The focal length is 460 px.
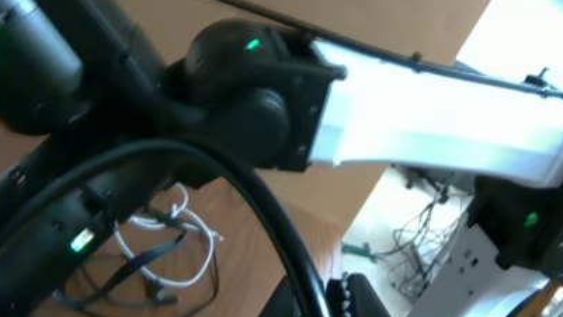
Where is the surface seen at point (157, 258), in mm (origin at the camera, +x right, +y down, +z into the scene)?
(-178, 146, 694)

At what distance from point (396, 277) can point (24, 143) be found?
83.41 inches

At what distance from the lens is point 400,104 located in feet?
0.81

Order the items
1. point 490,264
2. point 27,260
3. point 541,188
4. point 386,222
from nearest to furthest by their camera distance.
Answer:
point 27,260, point 541,188, point 490,264, point 386,222

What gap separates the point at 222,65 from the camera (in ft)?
0.70

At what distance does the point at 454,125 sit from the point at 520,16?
3369mm

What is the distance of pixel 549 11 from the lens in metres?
3.02

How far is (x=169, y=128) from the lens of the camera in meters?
0.21

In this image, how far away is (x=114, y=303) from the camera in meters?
0.60

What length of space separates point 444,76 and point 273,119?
124 millimetres

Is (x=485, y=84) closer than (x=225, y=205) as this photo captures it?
Yes

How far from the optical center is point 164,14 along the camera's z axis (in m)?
0.85

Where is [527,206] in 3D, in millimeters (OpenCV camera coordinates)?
(182, 36, 322)

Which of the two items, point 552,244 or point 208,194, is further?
point 208,194

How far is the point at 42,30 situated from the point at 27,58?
0.043 feet

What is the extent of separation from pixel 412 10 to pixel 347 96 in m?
0.64

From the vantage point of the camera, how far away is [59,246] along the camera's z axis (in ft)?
0.70

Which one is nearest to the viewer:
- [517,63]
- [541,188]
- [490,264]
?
[541,188]

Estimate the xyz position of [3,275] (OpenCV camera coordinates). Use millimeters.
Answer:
(-115, 48, 202)

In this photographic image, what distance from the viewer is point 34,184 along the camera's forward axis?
217mm

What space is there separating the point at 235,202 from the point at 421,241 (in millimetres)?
2175

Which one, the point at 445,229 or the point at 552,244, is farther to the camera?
the point at 445,229

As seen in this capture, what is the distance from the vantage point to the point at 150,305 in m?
0.62
